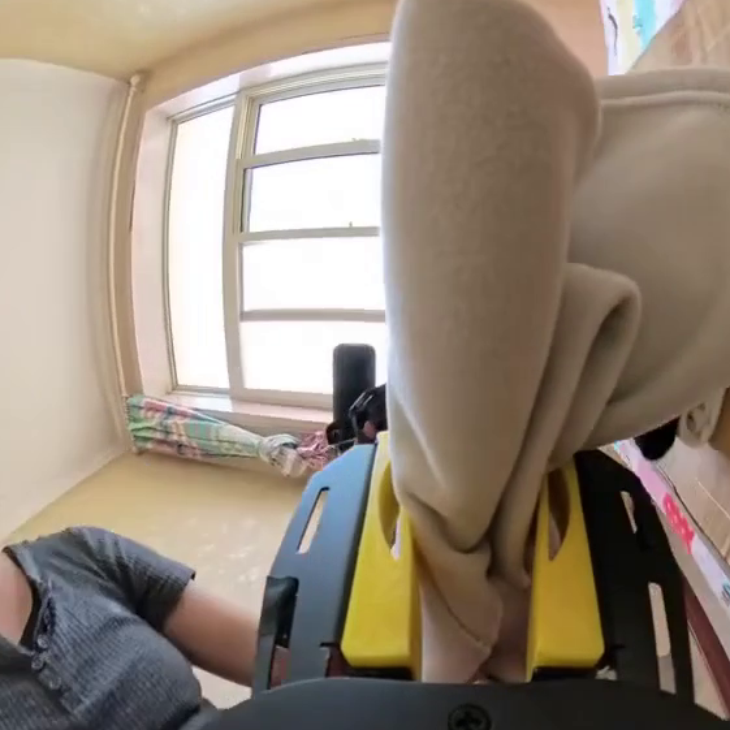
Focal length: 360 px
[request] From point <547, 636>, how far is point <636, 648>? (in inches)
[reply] approximately 0.7 in
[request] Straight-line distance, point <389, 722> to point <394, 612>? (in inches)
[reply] approximately 1.0 in
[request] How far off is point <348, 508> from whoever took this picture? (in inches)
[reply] approximately 3.4 in
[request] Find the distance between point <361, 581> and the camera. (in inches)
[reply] approximately 2.7 in
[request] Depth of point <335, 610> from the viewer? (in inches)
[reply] approximately 2.5 in
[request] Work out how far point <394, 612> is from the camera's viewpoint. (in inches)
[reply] approximately 2.4 in
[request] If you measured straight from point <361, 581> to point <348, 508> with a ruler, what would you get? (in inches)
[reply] approximately 0.8 in
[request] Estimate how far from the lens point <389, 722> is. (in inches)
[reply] approximately 1.4 in
